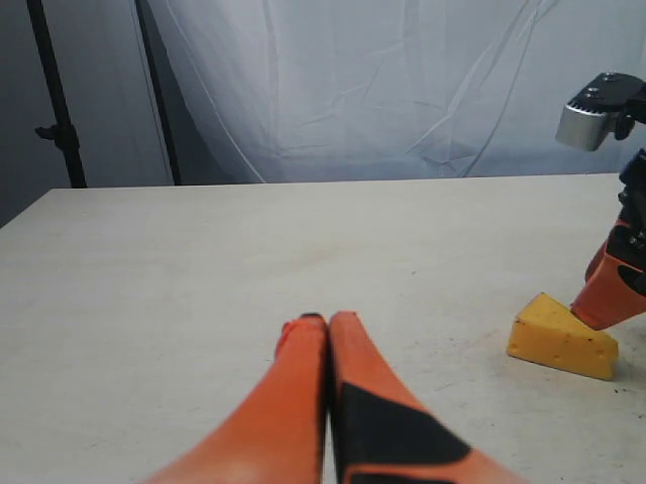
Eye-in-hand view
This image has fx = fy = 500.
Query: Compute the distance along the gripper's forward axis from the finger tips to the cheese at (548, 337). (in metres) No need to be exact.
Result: approx. 0.20 metres
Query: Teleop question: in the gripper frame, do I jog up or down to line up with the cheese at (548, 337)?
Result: down
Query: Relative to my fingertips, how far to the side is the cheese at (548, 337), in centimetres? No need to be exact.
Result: right 16 centimetres
